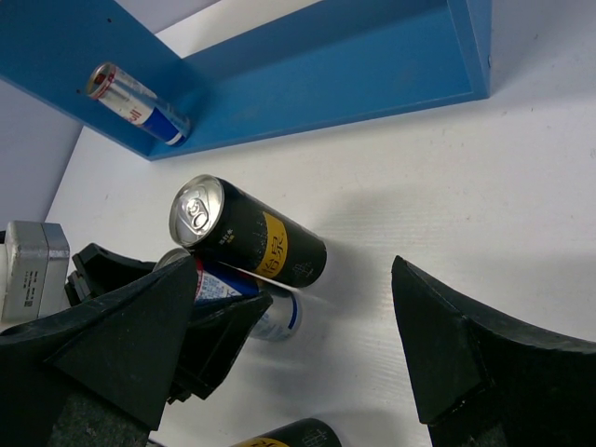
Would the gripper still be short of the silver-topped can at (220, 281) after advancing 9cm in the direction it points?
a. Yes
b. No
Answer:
b.
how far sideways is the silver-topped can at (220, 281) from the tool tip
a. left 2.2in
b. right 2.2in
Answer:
a.
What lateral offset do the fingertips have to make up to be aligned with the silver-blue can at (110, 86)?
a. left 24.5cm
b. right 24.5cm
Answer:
a.
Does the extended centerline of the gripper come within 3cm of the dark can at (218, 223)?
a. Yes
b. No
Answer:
b.
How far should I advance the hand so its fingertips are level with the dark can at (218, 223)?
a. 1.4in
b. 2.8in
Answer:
b.
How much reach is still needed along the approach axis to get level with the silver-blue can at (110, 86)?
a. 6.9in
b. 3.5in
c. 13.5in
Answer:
c.
